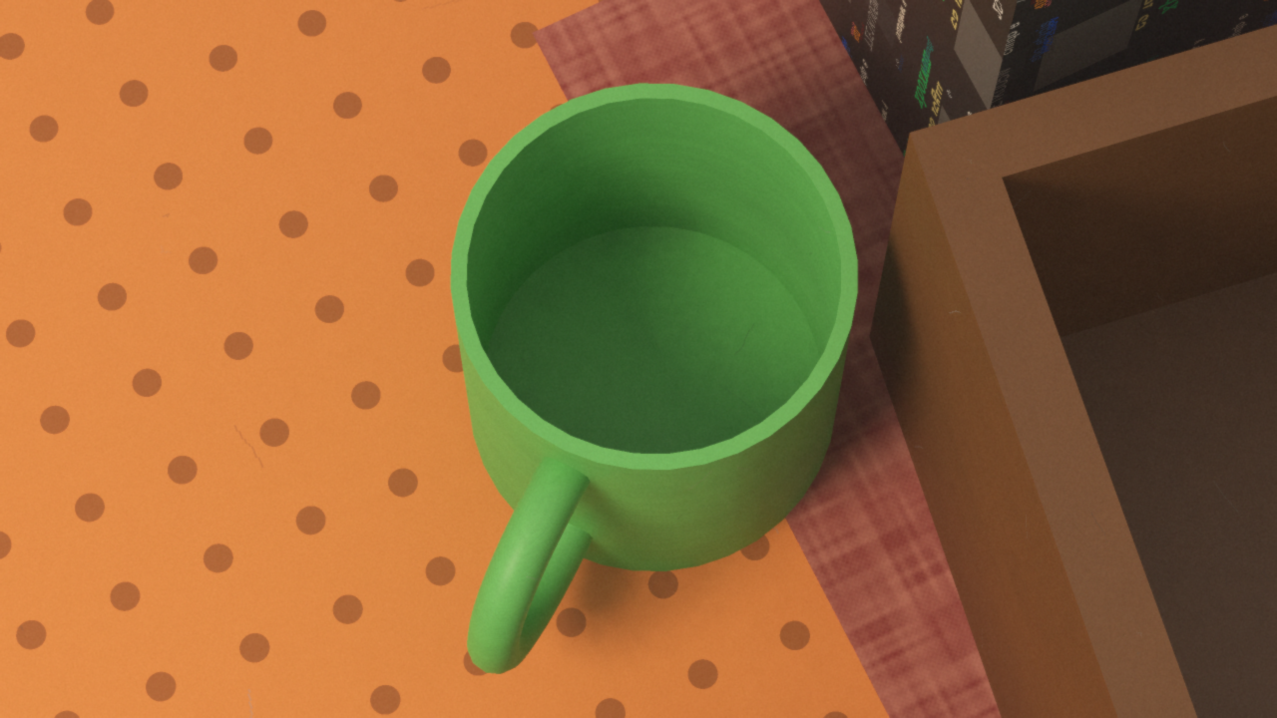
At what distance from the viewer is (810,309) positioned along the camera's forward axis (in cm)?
75.6

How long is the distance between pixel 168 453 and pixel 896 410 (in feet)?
0.489

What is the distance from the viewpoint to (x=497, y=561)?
0.687 m

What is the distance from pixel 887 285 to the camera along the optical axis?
2.383 feet

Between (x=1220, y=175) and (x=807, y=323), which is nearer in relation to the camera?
(x=1220, y=175)

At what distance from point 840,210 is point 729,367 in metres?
0.077

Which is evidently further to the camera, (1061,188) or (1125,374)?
(1125,374)

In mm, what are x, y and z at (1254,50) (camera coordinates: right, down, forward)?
(109, -55, 658)

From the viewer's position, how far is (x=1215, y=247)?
73.7cm

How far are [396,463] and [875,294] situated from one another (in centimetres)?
10.5

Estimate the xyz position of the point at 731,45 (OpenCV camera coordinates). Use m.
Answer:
(0.020, -0.066, 0.787)

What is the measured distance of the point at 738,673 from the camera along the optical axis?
748mm

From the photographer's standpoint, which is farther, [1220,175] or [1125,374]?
[1125,374]

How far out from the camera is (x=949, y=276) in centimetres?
65.7

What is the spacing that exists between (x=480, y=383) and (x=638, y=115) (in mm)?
62

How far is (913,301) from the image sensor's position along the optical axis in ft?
2.303

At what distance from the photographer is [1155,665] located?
62.6 centimetres
